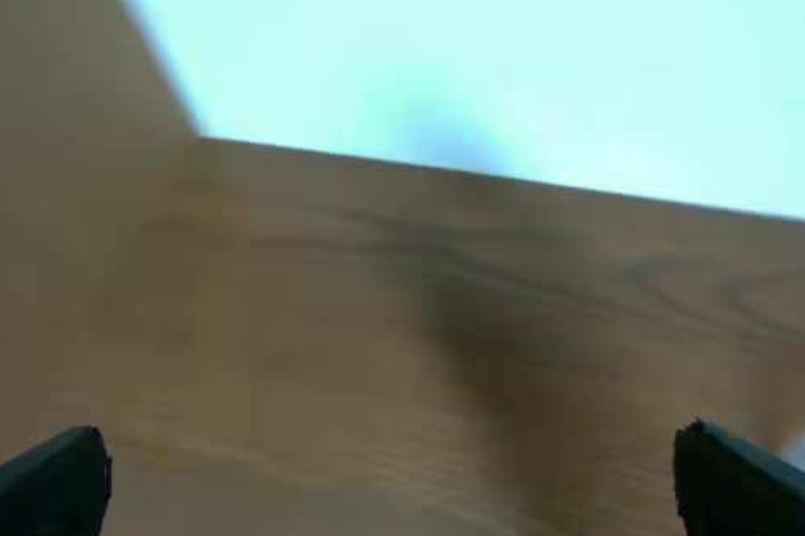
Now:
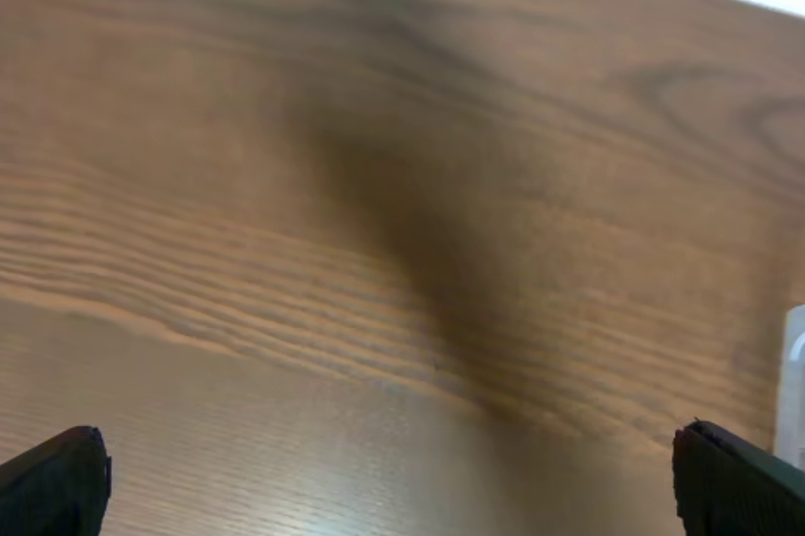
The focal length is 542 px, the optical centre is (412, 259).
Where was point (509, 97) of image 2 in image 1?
[532, 296]
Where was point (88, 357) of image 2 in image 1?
[244, 497]
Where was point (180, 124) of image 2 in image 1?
[307, 332]
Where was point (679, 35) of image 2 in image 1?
[658, 239]
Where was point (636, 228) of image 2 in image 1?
[641, 385]
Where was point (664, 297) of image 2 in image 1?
hidden
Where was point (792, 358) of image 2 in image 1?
hidden
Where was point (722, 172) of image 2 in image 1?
[708, 336]
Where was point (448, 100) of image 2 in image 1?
[488, 302]
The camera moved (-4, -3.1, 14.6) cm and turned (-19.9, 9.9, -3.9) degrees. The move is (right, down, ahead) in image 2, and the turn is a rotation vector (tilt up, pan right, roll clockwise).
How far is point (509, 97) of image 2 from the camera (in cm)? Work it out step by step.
Same point in image 1: (532, 296)
Lens distortion: small
Without the rotation = (532, 296) rotated by (19.9, -9.9, 3.9) degrees = (442, 110)
Shift in x = 442 − 509 = -67 px
Pixels from centre = 442 − 412 = 30 px
Depth = (focal length × move right − pixels from centre × move ahead) / shift = (542 × (-4) − 30 × 14.6) / (-67) = (-2168 − 438) / (-67) = -2606 / (-67) = 38.9 cm
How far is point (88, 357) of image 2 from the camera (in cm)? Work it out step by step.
Same point in image 1: (244, 497)
Lens distortion: small
Without the rotation = (244, 497) rotated by (19.9, -9.9, 3.9) degrees = (143, 289)
Shift in y = 289 − 357 = -68 px
Pixels from centre = 289 − 259 = 30 px
Depth = (focal length × move down − pixels from centre × move ahead) / shift = (542 × (-3.1) − 30 × 14.6) / (-68) = (-1680.2 − 438) / (-68) = -2118.2 / (-68) = 31.1 cm
